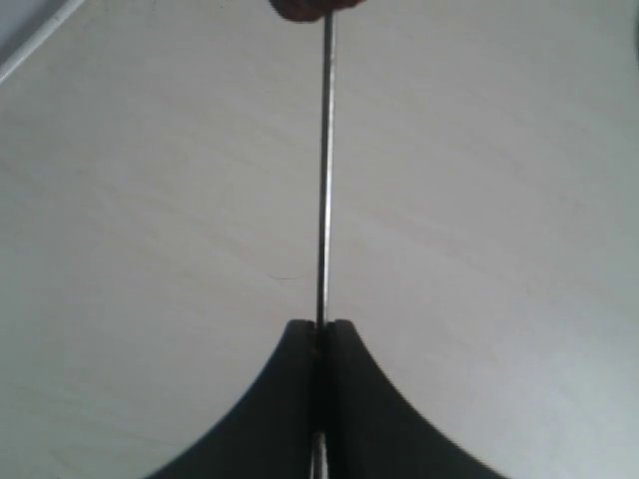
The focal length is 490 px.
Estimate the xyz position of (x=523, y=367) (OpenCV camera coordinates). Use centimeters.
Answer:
(15.4, 11.0, 37.2)

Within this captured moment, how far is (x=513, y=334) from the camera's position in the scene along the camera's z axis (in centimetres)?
37.5

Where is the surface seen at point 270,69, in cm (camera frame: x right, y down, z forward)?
(-3.5, -11.3, 36.5)

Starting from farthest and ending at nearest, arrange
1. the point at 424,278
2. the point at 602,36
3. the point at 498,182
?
1. the point at 602,36
2. the point at 498,182
3. the point at 424,278

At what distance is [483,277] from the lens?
379 mm

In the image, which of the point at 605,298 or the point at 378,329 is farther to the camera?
the point at 605,298

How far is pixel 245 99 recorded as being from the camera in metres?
0.354

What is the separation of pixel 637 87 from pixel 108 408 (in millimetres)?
525

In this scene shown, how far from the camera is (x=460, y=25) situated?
0.429m

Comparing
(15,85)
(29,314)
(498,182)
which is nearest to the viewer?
(29,314)

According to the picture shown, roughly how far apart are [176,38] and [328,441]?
31.9 centimetres

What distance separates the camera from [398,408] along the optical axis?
3.12 inches

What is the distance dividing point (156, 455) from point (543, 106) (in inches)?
15.91

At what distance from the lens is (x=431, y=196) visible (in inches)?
15.03

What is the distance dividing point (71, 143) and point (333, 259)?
18.6 cm

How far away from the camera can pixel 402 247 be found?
365 mm

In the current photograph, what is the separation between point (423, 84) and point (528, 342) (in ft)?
0.719

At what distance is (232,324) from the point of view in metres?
0.316

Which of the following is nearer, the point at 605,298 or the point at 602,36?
the point at 605,298

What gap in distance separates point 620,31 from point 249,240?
16.87 inches

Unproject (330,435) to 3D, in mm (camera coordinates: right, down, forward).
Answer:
(3, 42, 97)

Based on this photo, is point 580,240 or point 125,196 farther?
point 580,240

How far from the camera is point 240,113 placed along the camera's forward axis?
1.149 feet
